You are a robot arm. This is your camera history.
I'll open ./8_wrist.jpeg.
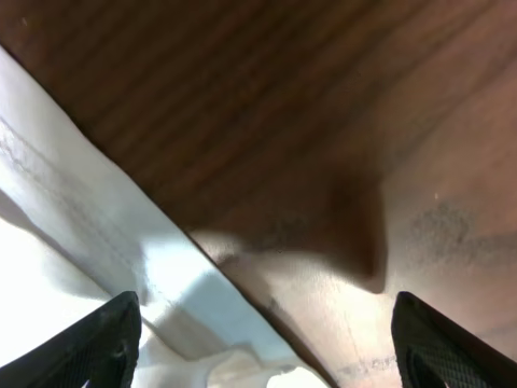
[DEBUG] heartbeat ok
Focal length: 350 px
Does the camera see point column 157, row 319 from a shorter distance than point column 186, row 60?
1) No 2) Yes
1
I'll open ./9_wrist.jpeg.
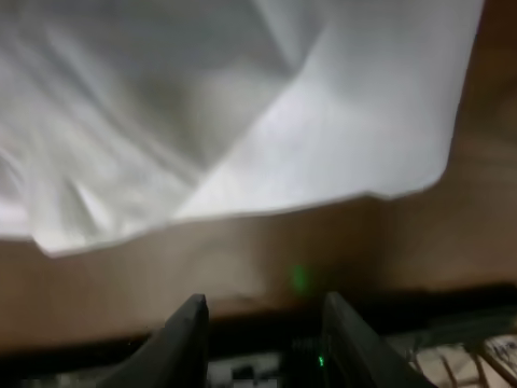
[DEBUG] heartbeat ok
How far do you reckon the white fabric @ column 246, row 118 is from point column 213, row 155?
2.6cm.
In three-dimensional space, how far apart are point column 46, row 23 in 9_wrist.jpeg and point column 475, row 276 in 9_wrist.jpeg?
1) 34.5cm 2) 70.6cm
1
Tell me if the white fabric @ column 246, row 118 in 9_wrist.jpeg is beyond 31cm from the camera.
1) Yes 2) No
2
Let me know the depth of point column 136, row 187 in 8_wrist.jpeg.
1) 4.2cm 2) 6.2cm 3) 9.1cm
3
